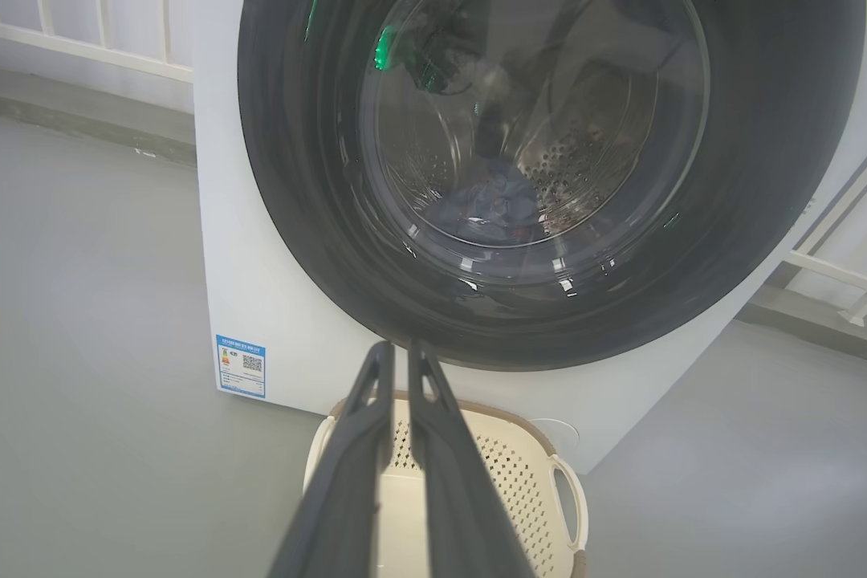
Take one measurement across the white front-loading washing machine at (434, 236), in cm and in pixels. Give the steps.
Physical size ~ 61.0 cm
Edge pixels: (203, 236), (799, 236)
Size in the image = 799 - 203 = 596 px
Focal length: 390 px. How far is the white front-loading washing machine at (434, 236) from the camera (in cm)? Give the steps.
Depth = focal length * physical size / size in the image = 390 * 61.0 / 596 = 39.9 cm
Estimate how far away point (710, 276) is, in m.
0.368
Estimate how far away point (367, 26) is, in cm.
31.1
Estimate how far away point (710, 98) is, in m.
0.321
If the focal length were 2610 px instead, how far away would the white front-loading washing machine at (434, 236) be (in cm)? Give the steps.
Depth = focal length * physical size / size in the image = 2610 * 61.0 / 596 = 267.1 cm
